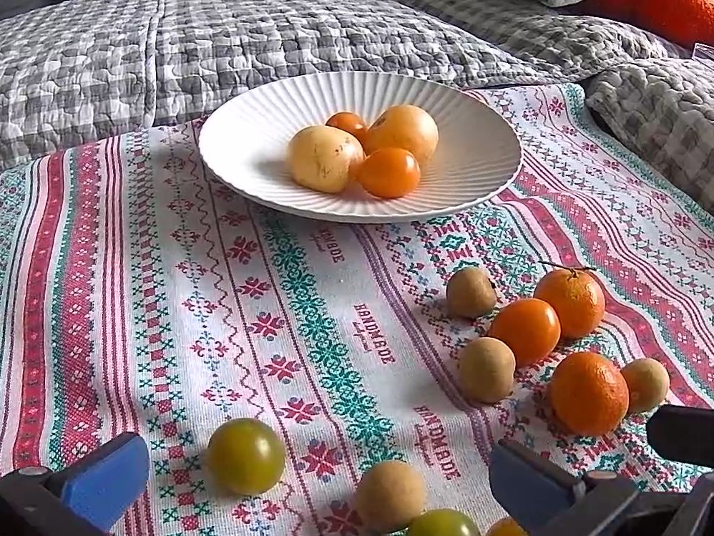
Would a robot be mistaken if it reported that the tan round fruit @ column 390, row 495 appears left of the green tomato @ column 246, row 456 in the camera image? -> yes
Which way in the image would the tan round fruit @ column 390, row 495 need to slide to cover the green tomato @ column 246, row 456, left or right? -> left
